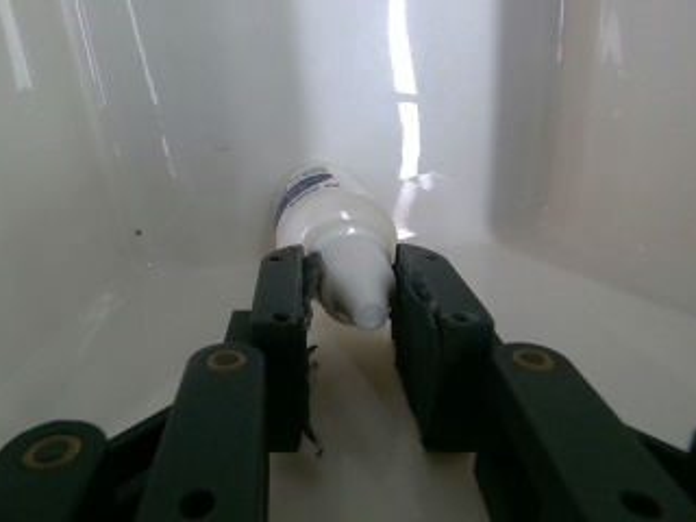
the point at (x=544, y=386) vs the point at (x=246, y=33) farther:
point at (x=246, y=33)
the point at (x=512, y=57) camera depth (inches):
6.3
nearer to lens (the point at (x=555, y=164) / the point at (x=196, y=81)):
point at (x=196, y=81)
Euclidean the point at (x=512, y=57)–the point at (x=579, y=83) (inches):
1.0
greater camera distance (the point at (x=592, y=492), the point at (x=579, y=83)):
point at (x=579, y=83)
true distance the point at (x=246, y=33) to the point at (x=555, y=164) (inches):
4.5
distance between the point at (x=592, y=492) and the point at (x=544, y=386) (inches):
0.7
